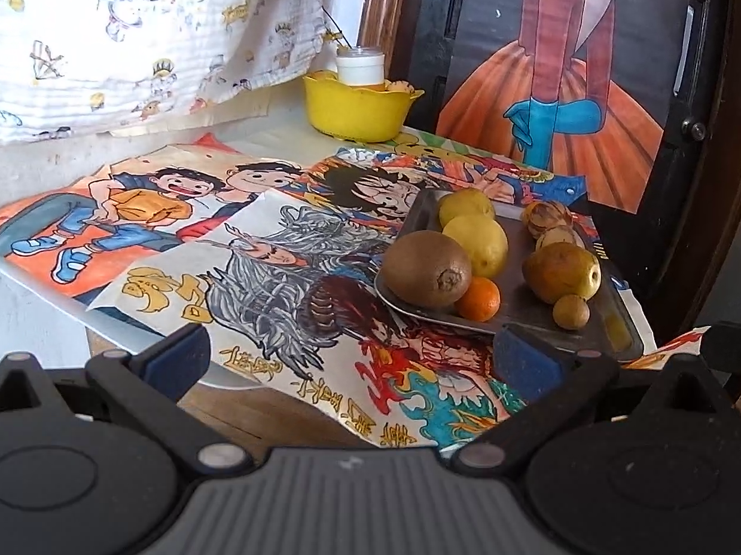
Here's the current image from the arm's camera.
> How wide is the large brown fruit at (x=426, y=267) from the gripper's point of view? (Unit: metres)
0.054 metres
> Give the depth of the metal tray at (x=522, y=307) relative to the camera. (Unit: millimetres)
328 millimetres
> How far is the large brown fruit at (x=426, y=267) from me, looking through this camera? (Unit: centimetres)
27.1 centimetres
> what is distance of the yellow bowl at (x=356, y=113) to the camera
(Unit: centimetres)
70.3 centimetres
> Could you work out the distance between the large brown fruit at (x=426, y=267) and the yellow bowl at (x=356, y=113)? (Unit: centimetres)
47.8 centimetres
